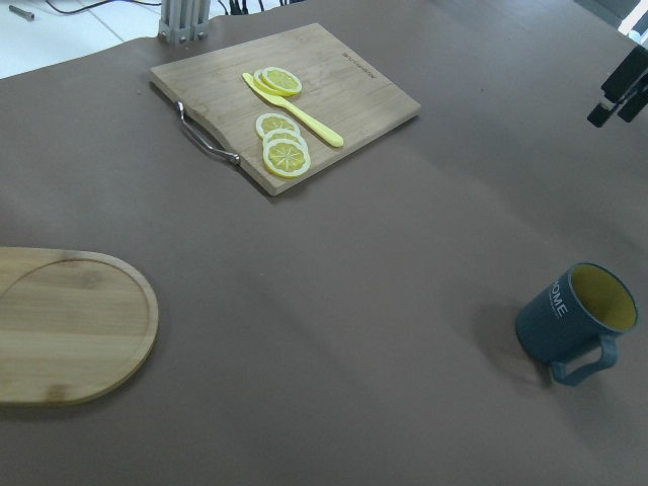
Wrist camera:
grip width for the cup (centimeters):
11.9
